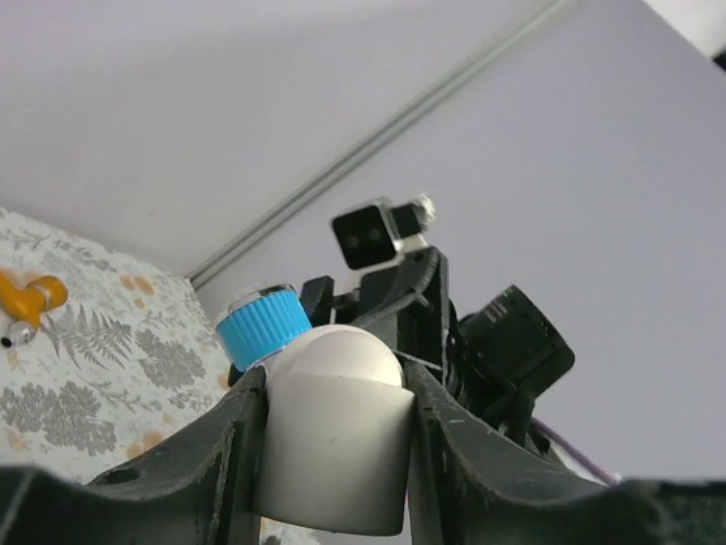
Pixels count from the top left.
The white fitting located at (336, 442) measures 3 centimetres across.
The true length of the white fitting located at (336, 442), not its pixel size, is 5 centimetres.
